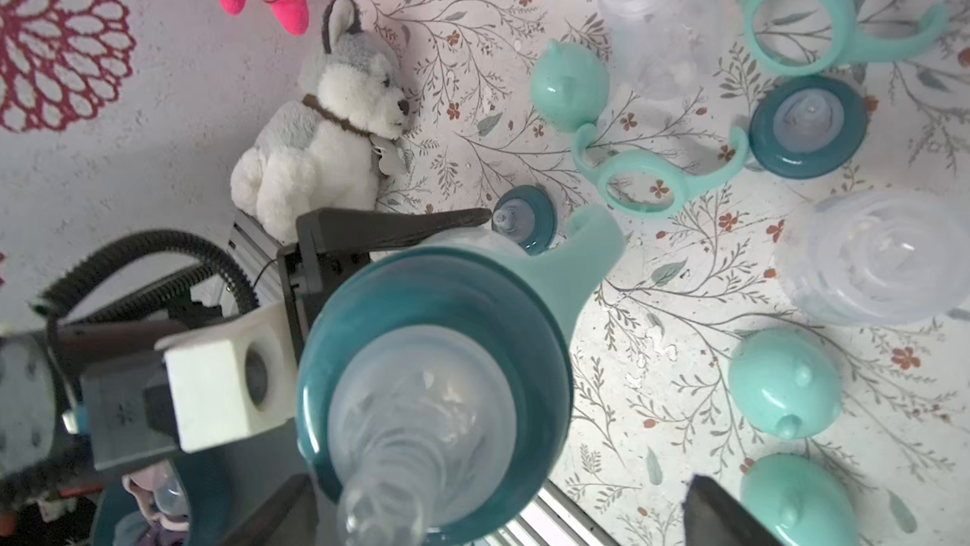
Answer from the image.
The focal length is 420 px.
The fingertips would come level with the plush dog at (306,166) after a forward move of 37cm.
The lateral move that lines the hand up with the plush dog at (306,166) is 20cm left.
